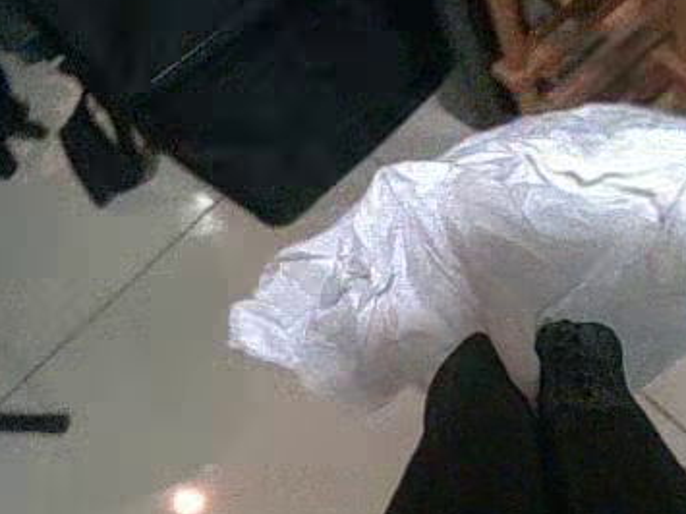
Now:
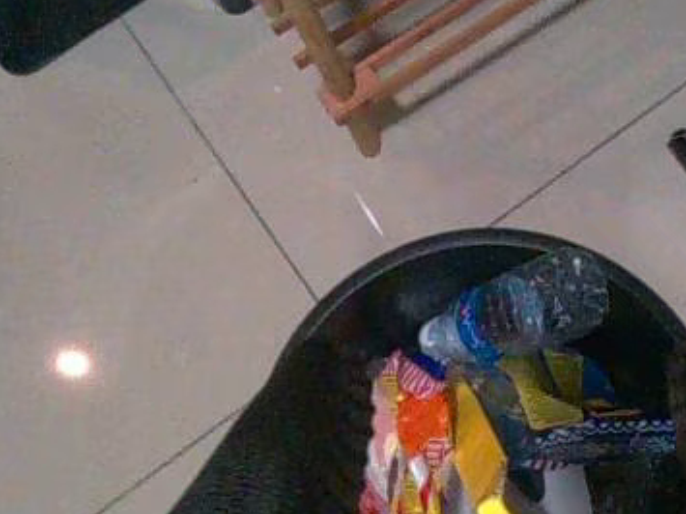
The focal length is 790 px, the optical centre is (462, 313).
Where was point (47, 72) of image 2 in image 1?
[302, 220]
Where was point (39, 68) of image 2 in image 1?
[296, 218]
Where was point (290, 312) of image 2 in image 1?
hidden
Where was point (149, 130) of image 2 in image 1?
hidden
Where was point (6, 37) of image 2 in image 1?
[271, 193]
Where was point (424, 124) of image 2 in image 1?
out of view
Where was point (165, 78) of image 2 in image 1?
hidden
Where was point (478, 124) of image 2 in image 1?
out of view
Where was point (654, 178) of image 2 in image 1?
out of view
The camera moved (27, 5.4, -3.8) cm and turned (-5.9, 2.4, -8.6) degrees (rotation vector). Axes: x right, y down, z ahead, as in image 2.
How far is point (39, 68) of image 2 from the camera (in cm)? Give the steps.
Same point in image 1: (296, 218)
Lens distortion: small
Corrected for the turn = (296, 218) rotated by (5.9, -2.4, 8.6) degrees = (280, 106)
Parallax in x = 280 - 39 = 241 px
Pixels from centre = 280 - 462 = -182 px
Depth = (focal length * move right - pixels from centre * move ahead) / parallax = (790 * 27 - (-182) * (-3.8)) / 241 = (21330 - 691.6) / 241 = 20638.4 / 241 = 85.6 cm
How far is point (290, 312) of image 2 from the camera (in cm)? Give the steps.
Same point in image 1: hidden, so can't triangulate
Depth by eye ~ 72.1 cm
